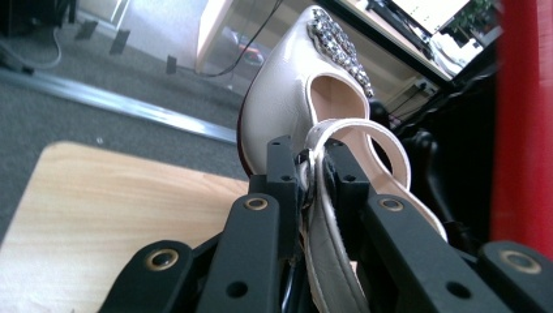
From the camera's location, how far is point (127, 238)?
34.6 cm

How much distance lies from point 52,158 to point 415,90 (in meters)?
1.975

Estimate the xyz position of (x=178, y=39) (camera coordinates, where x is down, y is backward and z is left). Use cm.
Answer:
(-67.7, -163.5, 57.2)

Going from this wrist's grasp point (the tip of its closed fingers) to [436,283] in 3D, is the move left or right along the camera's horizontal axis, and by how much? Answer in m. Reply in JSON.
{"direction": "right", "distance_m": 0.019}

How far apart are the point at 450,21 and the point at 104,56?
205.8 cm

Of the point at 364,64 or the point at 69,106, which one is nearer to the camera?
the point at 69,106

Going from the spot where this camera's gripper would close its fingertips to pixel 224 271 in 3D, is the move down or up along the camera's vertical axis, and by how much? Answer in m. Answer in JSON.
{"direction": "down", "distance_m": 0.020}

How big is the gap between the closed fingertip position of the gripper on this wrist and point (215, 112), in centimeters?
144.0

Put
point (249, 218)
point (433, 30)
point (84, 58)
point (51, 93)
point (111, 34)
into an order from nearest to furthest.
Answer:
point (249, 218) → point (51, 93) → point (84, 58) → point (111, 34) → point (433, 30)

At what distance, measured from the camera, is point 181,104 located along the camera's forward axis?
4.549 ft

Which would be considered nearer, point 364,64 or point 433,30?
point 364,64

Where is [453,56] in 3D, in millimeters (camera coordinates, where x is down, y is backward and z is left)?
(-675, -1901, -1195)

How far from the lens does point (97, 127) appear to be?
1.078 metres

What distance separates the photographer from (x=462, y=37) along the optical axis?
198.2cm

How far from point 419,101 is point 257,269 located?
2152mm

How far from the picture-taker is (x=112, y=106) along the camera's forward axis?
1162 millimetres

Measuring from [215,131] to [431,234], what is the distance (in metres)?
1.409

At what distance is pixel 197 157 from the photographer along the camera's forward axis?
1281mm

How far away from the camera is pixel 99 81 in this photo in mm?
1192

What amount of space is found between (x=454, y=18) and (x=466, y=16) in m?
0.075

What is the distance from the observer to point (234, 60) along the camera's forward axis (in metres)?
1.625

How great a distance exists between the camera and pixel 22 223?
296 mm

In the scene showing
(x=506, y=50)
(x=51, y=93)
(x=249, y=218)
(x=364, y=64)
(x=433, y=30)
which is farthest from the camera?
(x=433, y=30)

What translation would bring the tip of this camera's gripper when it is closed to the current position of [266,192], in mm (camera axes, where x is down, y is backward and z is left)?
(9, 29, 13)

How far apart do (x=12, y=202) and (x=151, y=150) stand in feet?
1.501

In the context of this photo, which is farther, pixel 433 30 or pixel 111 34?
pixel 433 30

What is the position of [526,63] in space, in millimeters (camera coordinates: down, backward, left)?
(-50, -152, -135)
